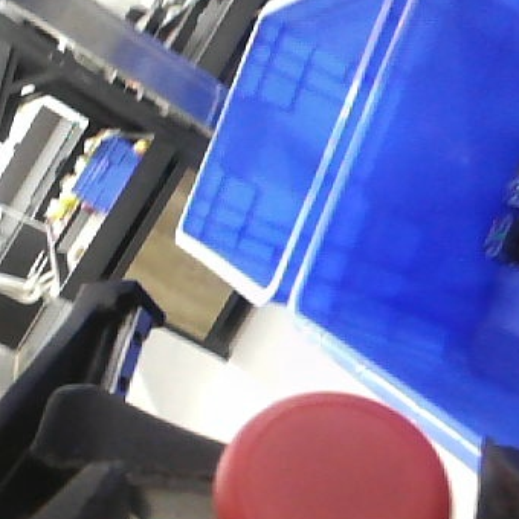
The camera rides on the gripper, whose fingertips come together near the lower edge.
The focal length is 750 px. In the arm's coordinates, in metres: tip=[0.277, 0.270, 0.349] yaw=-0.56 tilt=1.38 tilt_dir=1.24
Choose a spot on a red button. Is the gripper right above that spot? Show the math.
Red button: pixel (330, 489)
Where the gripper would land: (306, 511)
Offset right in the picture ≈ 0.004 m
Offset up in the picture ≈ 0.004 m
Picture right, in the arm's axes = (cos(yaw), sin(yaw)) = (cos(-0.56), sin(-0.56)) = (0.847, -0.531)
Picture up, in the arm's axes = (-sin(yaw), cos(yaw)) = (0.531, 0.847)
Move = offset right × picture right + offset up × picture up = 0.004 × (0.847, -0.531) + 0.004 × (0.531, 0.847) = (0.006, 0.001) m
Goal = tip + move = (0.277, 0.270) + (0.006, 0.001) = (0.283, 0.271) m
Length of the move = √(0.006² + 0.001²) = 0.006 m
Lined up (within 0.02 m)? 0.006 < 0.02, so yes
